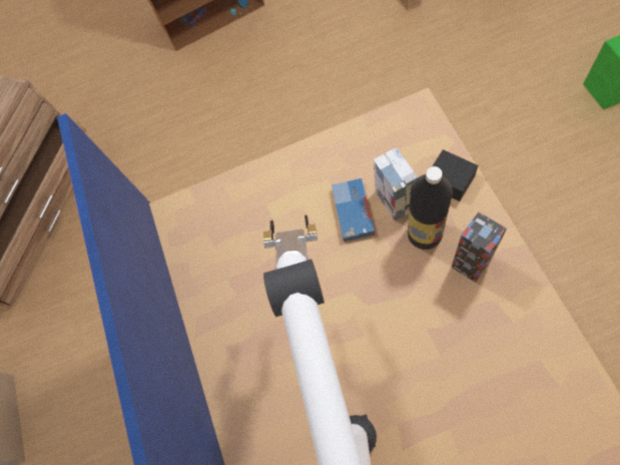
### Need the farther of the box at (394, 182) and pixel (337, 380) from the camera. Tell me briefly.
The box at (394, 182) is deeper.

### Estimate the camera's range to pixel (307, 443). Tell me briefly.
118.5cm.

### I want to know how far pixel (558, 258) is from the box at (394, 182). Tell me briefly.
It's about 126.0cm.

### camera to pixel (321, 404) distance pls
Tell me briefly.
That's 64.2cm.

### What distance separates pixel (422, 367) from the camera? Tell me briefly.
121.4cm from the camera.

